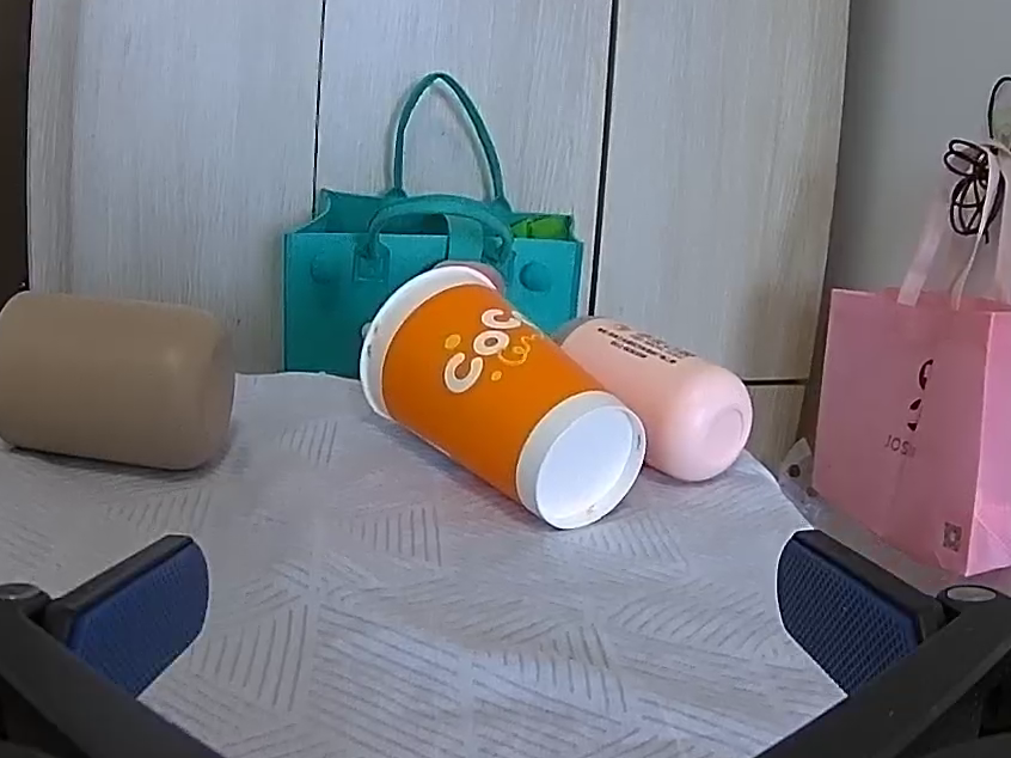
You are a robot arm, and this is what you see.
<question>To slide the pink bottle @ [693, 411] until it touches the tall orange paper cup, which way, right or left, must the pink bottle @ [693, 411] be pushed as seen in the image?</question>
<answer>left</answer>
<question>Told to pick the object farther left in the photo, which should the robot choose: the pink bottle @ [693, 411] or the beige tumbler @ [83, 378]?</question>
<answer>the beige tumbler</answer>
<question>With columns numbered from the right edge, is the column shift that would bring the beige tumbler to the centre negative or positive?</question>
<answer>negative</answer>
